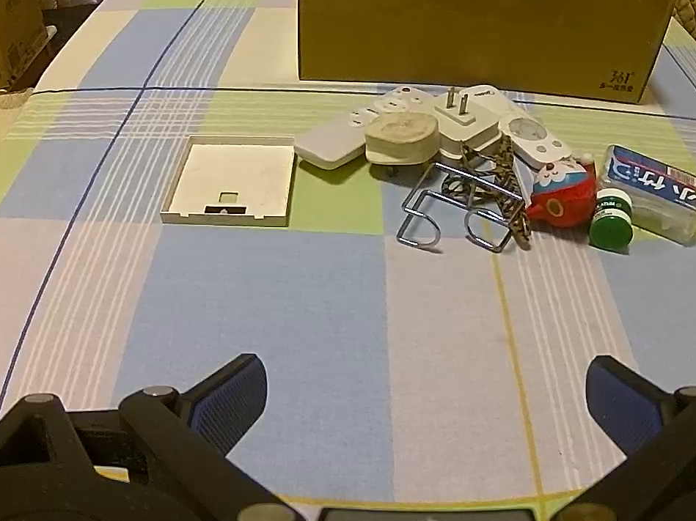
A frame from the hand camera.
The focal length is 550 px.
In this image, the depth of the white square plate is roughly 36.8 centimetres.
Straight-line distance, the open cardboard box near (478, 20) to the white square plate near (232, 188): 24.7 centimetres.
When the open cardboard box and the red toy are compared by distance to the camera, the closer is the red toy.
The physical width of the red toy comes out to 4.4 centimetres.
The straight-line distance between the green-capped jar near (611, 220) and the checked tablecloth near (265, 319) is 23.1 centimetres.
